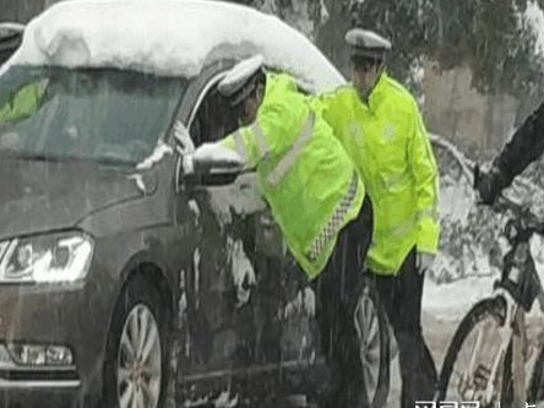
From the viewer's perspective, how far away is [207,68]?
55.8 feet

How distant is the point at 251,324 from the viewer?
17.0 meters

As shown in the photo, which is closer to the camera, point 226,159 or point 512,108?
point 226,159

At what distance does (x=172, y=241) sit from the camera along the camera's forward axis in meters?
15.8

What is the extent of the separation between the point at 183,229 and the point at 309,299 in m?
1.56

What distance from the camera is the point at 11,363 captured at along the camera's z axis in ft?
48.5

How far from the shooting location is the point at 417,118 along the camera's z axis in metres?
17.4

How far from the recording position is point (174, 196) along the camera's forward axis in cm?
1597

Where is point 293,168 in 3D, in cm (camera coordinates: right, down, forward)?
(10, -16, 1630)

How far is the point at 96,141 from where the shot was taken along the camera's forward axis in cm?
1660

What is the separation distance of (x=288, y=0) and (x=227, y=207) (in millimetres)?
2759

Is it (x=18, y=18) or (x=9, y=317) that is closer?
(x=9, y=317)

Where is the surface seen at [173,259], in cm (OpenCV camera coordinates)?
(-43, 24, 1587)

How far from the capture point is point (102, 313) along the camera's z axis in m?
14.9

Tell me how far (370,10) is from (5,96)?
9.50 feet

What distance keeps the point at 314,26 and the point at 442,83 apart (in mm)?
747

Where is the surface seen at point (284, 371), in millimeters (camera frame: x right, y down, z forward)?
(62, 812, 17548)

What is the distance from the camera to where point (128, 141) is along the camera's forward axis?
16.5m

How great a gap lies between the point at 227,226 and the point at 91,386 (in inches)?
74.7

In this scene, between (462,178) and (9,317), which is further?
(462,178)

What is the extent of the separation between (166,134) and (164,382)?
1181 mm
